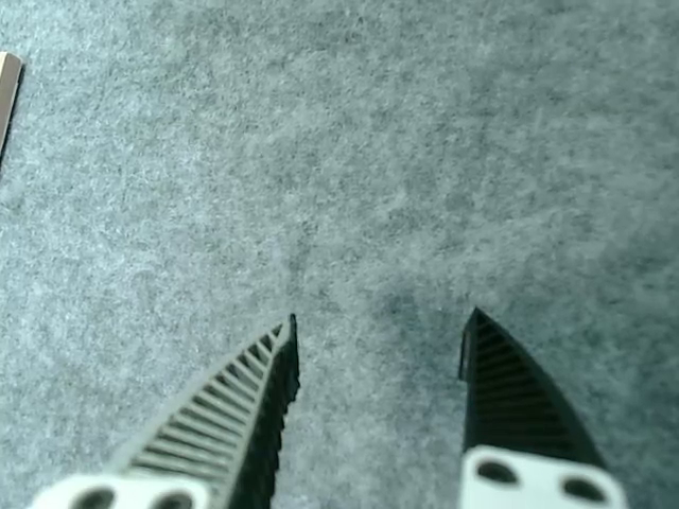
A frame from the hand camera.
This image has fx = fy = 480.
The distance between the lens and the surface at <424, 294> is 14.5 centimetres.
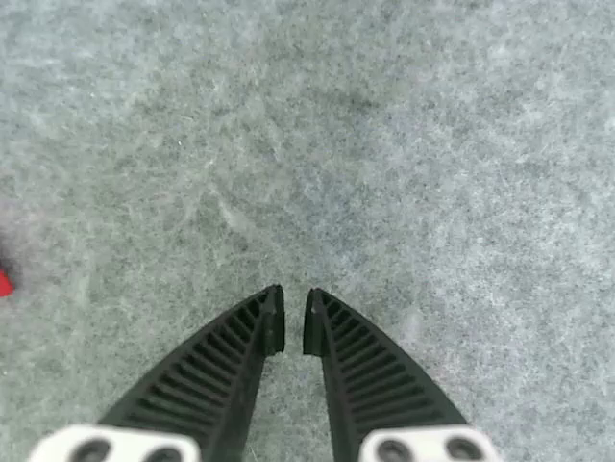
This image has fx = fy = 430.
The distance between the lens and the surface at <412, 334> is 13.9 centimetres.
